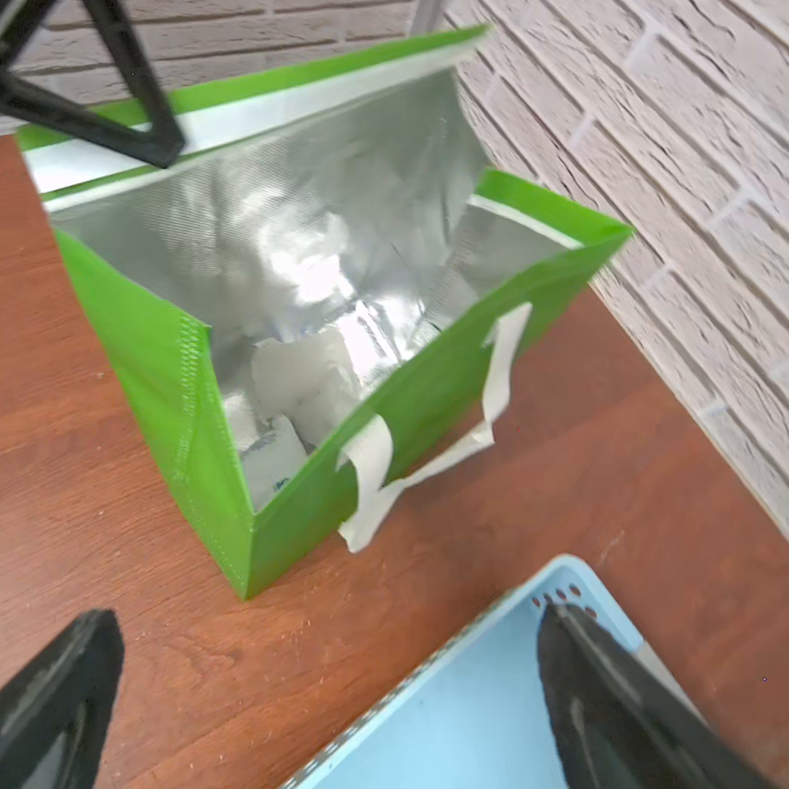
What's the fingertip-to-target distance if the target is the white strap near column 367, row 451? A rough figure will do. Reply in plain English. 13 cm from the fingertips.
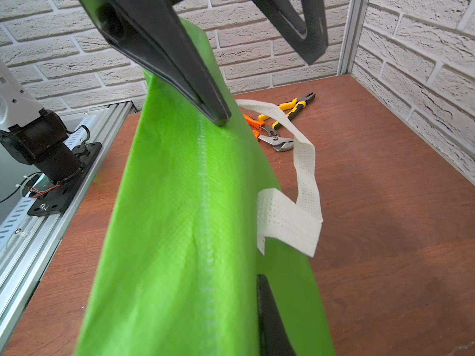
What's the fingertip-to-target distance if the target is the green fabric near column 205, row 294? A rough figure will do. Reply in plain English. 3 cm from the fingertips.
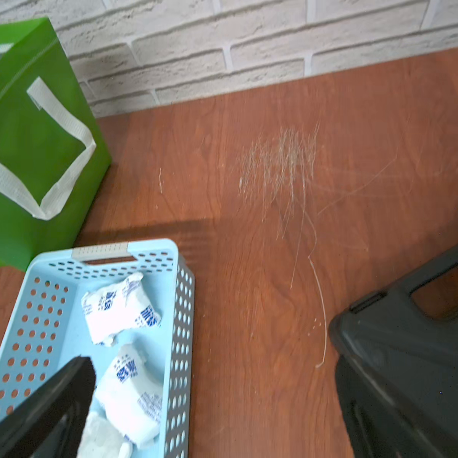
What's the fingertip-to-target distance if the target is the light blue perforated basket near column 46, row 336? A rough figure will do. Reply in plain English. 34 cm from the fingertips.
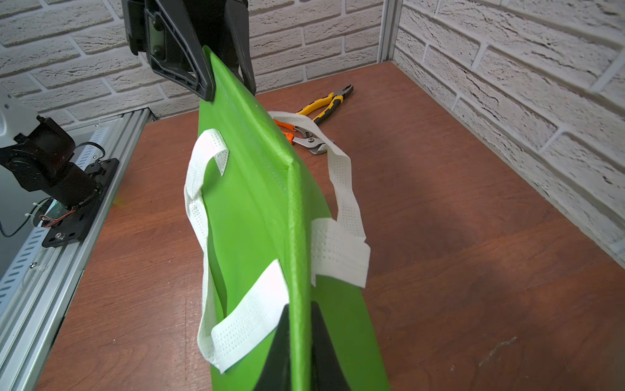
What's the fingertip-to-target distance if the target is the green fabric near column 285, row 192? A rough figure will do. Reply in plain English. 5 cm from the fingertips.
